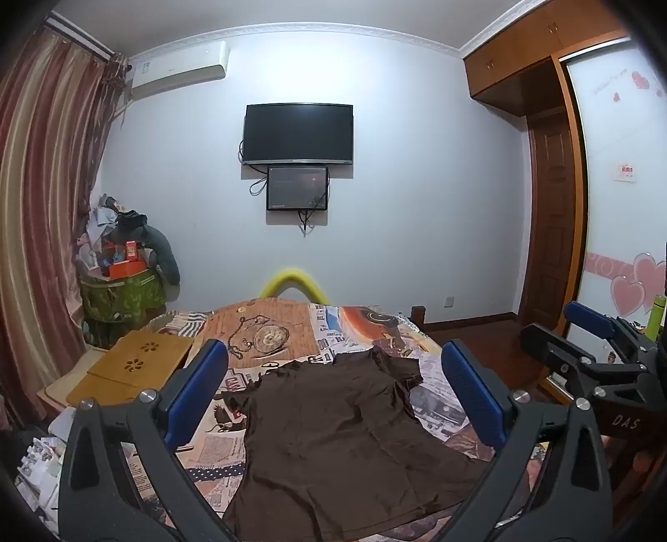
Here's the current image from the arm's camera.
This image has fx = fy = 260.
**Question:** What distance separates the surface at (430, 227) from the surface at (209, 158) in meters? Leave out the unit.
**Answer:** 1.71

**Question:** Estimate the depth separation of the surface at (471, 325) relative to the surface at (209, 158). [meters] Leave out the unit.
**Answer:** 0.63

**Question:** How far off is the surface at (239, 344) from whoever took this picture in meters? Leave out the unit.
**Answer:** 0.81

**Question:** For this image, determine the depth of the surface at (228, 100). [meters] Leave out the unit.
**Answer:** 1.43

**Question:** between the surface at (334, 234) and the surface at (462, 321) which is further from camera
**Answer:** surface at (462, 321)

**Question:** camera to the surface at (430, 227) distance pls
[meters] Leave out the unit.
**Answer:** 1.86

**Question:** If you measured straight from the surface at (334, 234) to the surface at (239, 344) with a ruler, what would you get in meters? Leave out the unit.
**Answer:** 1.13

